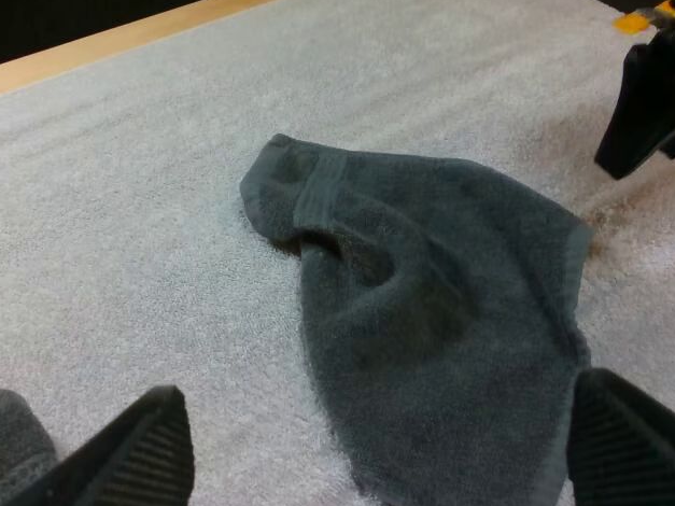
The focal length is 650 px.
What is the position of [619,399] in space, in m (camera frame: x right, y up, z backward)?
(0.037, -0.019, -0.085)

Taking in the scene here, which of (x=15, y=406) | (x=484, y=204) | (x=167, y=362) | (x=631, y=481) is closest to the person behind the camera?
(x=631, y=481)

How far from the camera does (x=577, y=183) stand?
51.9 centimetres

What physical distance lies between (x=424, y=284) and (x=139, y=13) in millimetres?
495

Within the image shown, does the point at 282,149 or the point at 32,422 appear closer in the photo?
the point at 32,422

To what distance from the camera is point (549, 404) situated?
1.267ft

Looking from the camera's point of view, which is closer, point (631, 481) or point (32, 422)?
point (631, 481)

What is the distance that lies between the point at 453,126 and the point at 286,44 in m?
0.207

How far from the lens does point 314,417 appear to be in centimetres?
38.4

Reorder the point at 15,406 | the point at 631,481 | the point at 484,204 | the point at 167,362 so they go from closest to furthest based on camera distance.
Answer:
1. the point at 631,481
2. the point at 15,406
3. the point at 167,362
4. the point at 484,204

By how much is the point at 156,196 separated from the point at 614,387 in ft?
1.538

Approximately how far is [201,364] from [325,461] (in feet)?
0.334

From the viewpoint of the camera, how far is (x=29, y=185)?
1.733 ft

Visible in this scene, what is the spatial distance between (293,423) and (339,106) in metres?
0.319

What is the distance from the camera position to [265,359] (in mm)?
413

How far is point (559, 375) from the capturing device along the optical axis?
399 mm

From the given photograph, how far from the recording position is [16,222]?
1.641 feet

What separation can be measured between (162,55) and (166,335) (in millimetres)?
344

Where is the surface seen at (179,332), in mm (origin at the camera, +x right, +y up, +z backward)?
(-103, -52, -429)

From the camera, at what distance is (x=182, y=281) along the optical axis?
18.01 inches

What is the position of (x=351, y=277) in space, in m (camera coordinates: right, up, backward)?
(0.010, -0.017, -0.454)

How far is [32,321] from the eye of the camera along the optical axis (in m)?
0.437

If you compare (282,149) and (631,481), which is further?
(282,149)
